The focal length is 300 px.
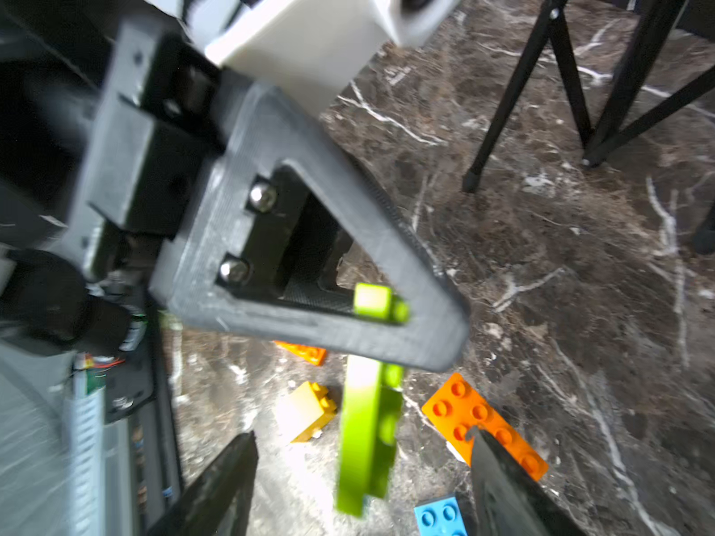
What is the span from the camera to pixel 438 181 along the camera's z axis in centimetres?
36.3

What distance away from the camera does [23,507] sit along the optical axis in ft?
1.10

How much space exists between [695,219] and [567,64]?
174 mm

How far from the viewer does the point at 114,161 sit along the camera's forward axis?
75 millimetres

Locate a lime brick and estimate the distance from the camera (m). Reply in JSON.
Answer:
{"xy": [367, 432], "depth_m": 0.085}

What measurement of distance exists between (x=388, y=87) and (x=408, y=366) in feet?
1.56

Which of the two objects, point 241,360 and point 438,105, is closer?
point 241,360

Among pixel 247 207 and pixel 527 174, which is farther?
pixel 527 174

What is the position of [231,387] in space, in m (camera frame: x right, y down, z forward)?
(-0.139, 0.123, 0.328)

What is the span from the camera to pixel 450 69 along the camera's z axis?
0.44 metres

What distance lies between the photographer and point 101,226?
77 millimetres

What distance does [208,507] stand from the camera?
0.06 metres

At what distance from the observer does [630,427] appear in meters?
0.22

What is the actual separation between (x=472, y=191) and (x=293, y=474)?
0.33 metres

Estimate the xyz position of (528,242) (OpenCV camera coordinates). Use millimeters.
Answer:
(170, -23, 300)

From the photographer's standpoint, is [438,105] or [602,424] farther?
[438,105]

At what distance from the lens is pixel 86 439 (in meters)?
0.35

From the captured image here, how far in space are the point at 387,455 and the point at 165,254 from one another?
85 millimetres
